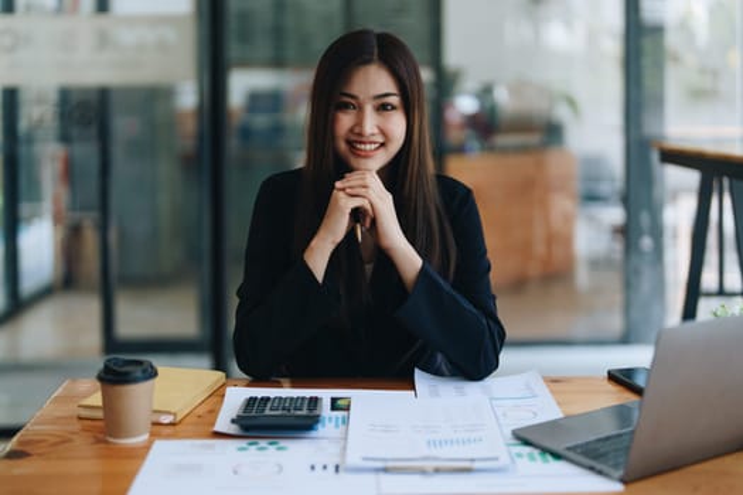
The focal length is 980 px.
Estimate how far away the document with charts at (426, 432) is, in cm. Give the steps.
Opposite edges: (346, 432), (504, 438)
Actual size ≈ 21.4 cm
Apparent size = √((504 - 346)² + (438 - 432)²) = 158 px
Depth = focal length × actual size / apparent size = 980 × 21.4 / 158 = 132.7 cm
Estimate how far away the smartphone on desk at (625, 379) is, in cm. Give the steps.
Opposite edges: (606, 375), (649, 375)
Actual size ≈ 7.1 cm
Apparent size = 649 - 606 = 43 px
Depth = focal length × actual size / apparent size = 980 × 7.1 / 43 = 161.8 cm
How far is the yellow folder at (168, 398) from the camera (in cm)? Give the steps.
Opposite edges: (78, 415), (225, 375)
Actual size ≈ 23.5 cm
Apparent size = √((225 - 78)² + (415 - 375)²) = 152 px
Depth = focal length × actual size / apparent size = 980 × 23.5 / 152 = 151.5 cm
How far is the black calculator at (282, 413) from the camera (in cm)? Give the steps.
Opposite edges: (236, 413), (321, 413)
Actual size ≈ 12.1 cm
Apparent size = 321 - 236 = 85 px
Depth = focal length × actual size / apparent size = 980 × 12.1 / 85 = 139.5 cm
